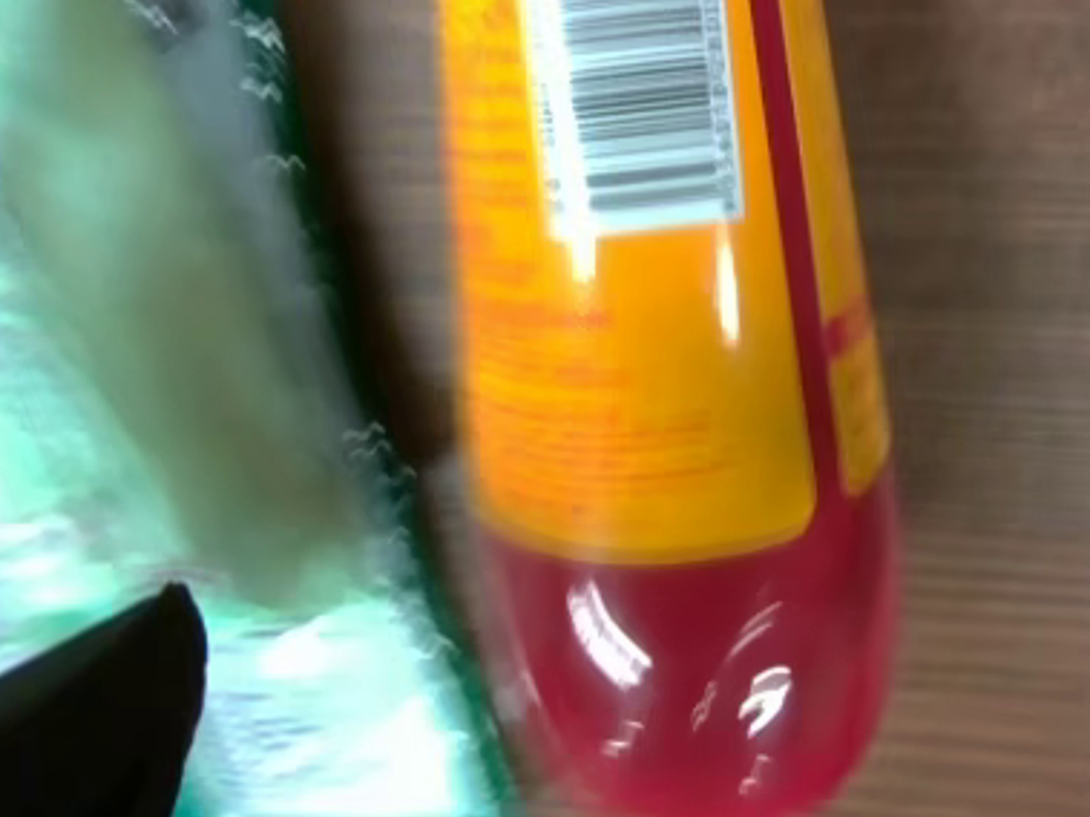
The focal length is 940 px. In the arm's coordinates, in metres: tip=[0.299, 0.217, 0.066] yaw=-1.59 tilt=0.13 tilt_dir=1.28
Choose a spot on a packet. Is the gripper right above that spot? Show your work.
Packet: pixel (61, 424)
Going straight down, the gripper lands at: (671, 553)
Gap right in the picture: about -0.087 m
Gap up in the picture: about 0.003 m
Picture right, in the arm's axes = (cos(yaw), sin(yaw)) = (cos(-1.59), sin(-1.59)) = (-0.019, -1.000)
Picture up, in the arm's axes = (-sin(yaw), cos(yaw)) = (1.000, -0.019)
Move = gap right * picture right + gap up * picture up = -0.087 * (-0.019, -1.000) + 0.003 * (1.000, -0.019) = (0.005, 0.087) m
New position = tip + move = (0.299, 0.217) + (0.005, 0.087) = (0.304, 0.304) m
Length of the move = sqrt(0.005^2 + 0.087^2) = 0.087 m
Lined up (within 0.02 m)? 0.087 >= 0.02, so no
